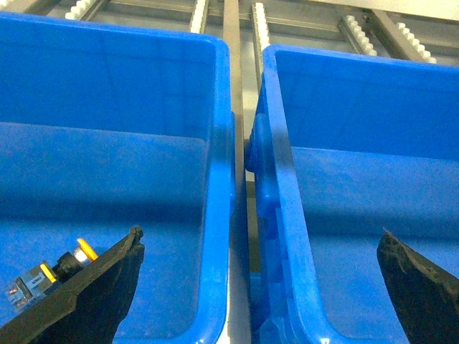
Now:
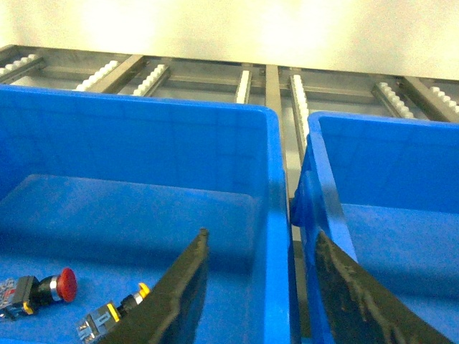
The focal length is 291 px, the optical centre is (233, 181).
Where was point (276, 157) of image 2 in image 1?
[224, 97]
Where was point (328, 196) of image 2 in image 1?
[278, 142]
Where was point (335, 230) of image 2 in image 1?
[282, 180]
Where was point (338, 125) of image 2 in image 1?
[297, 61]
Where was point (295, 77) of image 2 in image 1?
[258, 5]
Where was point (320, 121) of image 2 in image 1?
[276, 56]
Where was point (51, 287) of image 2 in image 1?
out of view
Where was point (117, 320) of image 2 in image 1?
[53, 281]
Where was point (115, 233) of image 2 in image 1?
[49, 186]
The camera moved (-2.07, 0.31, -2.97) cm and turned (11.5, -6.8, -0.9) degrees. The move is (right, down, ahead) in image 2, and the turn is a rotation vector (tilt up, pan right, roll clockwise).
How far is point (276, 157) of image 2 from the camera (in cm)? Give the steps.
Same point in image 1: (224, 97)
Lens distortion: small
Without the rotation = (224, 97) rotated by (-11.5, 6.8, 0.9) degrees = (259, 158)
Disparity in x = 259 − 276 = -17 px
Pixels from centre = 259 − 233 = 26 px
Depth = (focal length × move right − pixels from centre × move ahead) / disparity = (291 × (-2.07) − 26 × (-2.97)) / (-17) = (-602.37 − (-77.22)) / (-17) = -525.15 / (-17) = 30.9 cm
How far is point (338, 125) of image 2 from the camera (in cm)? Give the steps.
Same point in image 1: (297, 61)
Lens distortion: small
Without the rotation = (297, 61) rotated by (-11.5, 6.8, 0.9) degrees = (331, 123)
Disparity in x = 331 − 338 = -7 px, too small to triangulate
Depth by eye ≈ 39.0 cm
